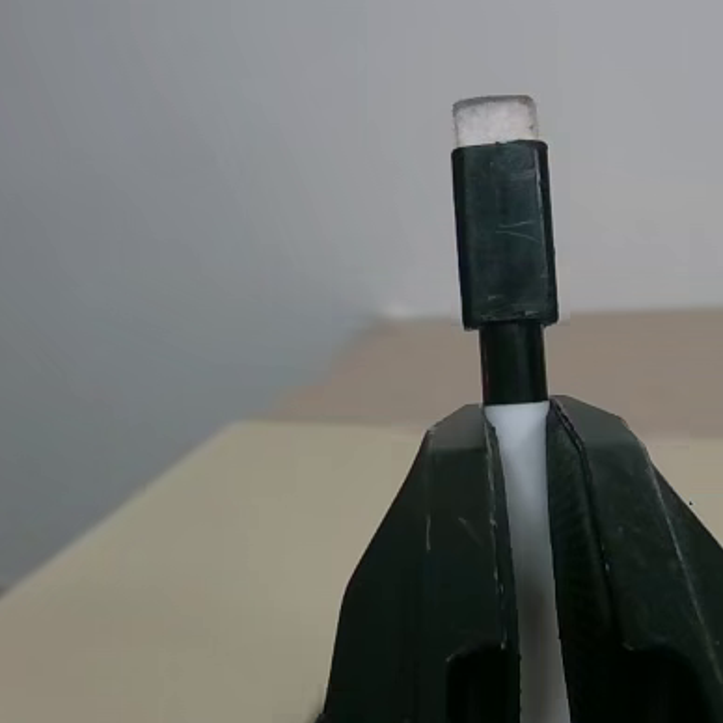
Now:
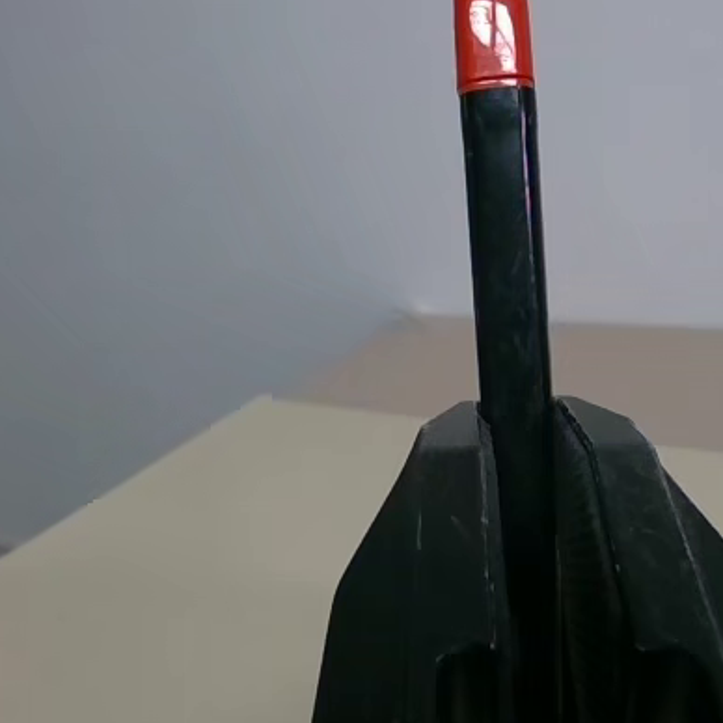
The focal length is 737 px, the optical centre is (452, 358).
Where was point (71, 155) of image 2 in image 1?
[28, 188]
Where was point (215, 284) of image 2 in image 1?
[187, 306]
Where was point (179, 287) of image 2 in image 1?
[152, 313]
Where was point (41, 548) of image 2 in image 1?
[21, 602]
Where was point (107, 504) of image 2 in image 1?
[87, 548]
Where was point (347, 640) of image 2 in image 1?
on the gripper
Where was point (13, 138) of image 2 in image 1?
out of view
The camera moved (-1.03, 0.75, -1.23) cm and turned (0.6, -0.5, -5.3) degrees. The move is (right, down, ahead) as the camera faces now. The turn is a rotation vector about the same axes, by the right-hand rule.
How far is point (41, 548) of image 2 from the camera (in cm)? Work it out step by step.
In image 1: (21, 602)
Lens distortion: too large to triangulate
Depth by eye ≈ 37.6 cm
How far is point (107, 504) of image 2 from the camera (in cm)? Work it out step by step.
In image 1: (87, 548)
Lens distortion: small
With the camera's turn undone = (87, 548) rotated by (-0.6, 0.5, 5.3) degrees = (78, 521)
Shift in x = 78 - 107 = -29 px
Pixels from centre = 78 - 452 = -374 px
Depth = (focal length · move right - pixels from centre · move ahead) / shift = (737 · (-1.03) - (-374) · (-1.23)) / (-29) = (-759.11 - 460.02) / (-29) = -1219.13 / (-29) = 42.0 cm
